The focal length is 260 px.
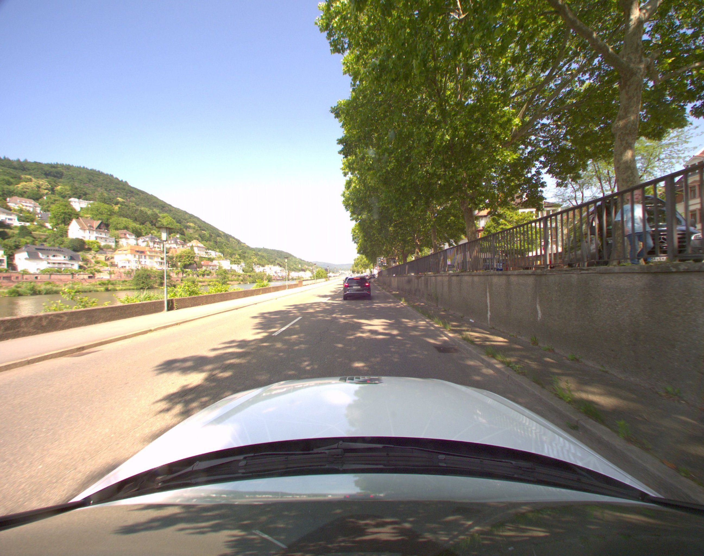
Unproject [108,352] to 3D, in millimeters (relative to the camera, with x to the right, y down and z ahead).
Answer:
(-5738, 1729, 6084)

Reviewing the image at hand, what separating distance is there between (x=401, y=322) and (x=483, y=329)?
261cm

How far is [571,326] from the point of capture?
13.8 feet

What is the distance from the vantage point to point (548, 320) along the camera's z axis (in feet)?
15.5

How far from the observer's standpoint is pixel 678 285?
2769mm

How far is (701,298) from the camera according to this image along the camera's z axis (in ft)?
8.49

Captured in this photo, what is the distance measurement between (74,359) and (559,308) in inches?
373

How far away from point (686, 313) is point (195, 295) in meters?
20.1

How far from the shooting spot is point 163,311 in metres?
13.0

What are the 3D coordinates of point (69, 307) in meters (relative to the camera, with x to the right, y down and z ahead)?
(-11.19, 1.19, 10.25)

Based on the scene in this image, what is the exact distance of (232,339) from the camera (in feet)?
21.9

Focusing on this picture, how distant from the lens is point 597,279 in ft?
12.3

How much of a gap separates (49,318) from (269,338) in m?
7.80

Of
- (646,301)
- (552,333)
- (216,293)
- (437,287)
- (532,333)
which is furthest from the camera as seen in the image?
(216,293)

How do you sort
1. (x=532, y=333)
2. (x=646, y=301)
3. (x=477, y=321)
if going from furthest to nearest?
1. (x=477, y=321)
2. (x=532, y=333)
3. (x=646, y=301)

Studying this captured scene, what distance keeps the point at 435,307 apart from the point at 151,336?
10.1 meters

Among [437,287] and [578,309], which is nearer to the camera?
[578,309]

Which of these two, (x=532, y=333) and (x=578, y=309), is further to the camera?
(x=532, y=333)

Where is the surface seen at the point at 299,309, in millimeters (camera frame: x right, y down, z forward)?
(-2724, 1544, 12393)

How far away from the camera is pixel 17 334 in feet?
24.7

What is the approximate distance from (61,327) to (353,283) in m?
12.3

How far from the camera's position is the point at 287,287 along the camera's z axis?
34.4m

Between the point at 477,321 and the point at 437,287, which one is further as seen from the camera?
the point at 437,287
